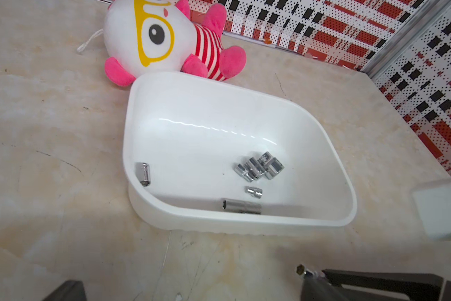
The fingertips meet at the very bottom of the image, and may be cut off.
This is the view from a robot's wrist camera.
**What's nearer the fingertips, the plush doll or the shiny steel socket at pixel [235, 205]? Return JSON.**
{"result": "shiny steel socket"}

